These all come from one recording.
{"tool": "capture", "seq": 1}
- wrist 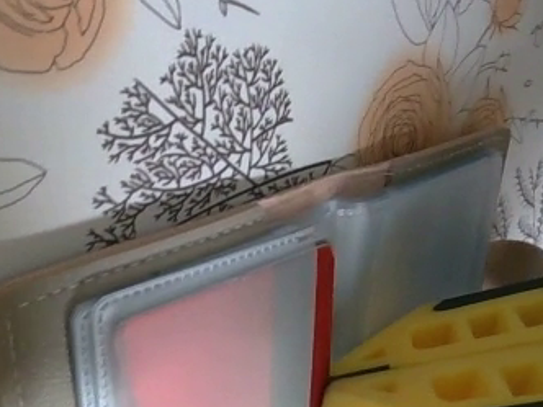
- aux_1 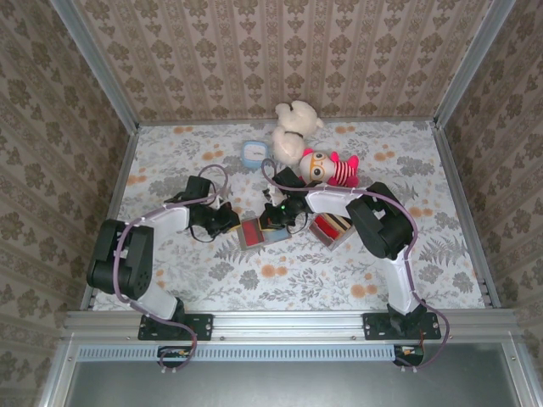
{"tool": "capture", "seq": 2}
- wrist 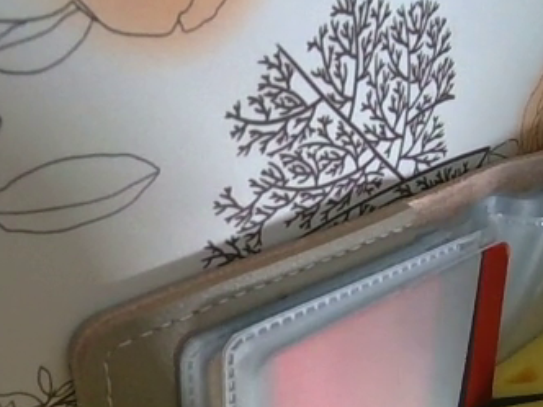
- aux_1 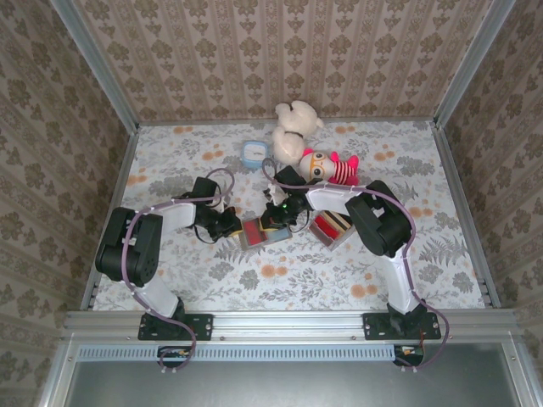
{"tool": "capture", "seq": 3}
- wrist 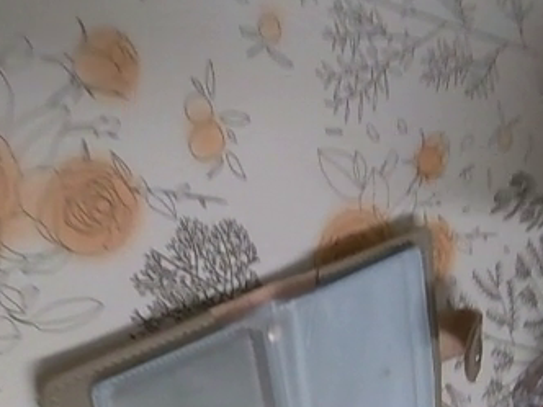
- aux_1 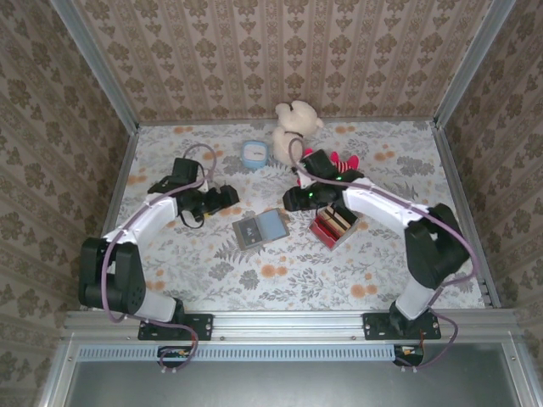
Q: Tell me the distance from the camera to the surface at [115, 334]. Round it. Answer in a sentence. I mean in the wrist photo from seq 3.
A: The estimated depth of the surface at [115, 334] from the camera is 0.18 meters.
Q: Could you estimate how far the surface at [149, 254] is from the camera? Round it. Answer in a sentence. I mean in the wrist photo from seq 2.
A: The estimated depth of the surface at [149, 254] from the camera is 0.08 meters.
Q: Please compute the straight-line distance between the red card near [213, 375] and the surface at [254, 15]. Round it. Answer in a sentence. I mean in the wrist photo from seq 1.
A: The straight-line distance between the red card near [213, 375] and the surface at [254, 15] is 0.07 meters.
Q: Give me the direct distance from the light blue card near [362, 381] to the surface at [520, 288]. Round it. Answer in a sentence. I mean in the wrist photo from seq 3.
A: The vector from the light blue card near [362, 381] to the surface at [520, 288] has a length of 0.11 meters.
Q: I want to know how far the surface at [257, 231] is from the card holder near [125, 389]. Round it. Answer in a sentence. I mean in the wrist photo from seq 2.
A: Measured in 3D, the distance from the surface at [257, 231] to the card holder near [125, 389] is 0.03 meters.
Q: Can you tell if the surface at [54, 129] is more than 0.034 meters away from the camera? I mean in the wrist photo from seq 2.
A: Yep.
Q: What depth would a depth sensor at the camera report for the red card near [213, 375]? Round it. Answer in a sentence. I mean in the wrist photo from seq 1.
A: Measured from the camera, the red card near [213, 375] is 0.12 meters away.
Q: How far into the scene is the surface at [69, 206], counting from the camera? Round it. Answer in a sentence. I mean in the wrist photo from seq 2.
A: The distance between the lens and the surface at [69, 206] is 0.07 meters.
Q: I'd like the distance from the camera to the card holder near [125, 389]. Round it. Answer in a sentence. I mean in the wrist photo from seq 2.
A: From the look of it, the card holder near [125, 389] is 0.08 meters from the camera.
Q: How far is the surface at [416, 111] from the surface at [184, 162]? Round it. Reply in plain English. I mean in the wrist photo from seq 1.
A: Straight-line distance, the surface at [416, 111] to the surface at [184, 162]: 0.08 meters.
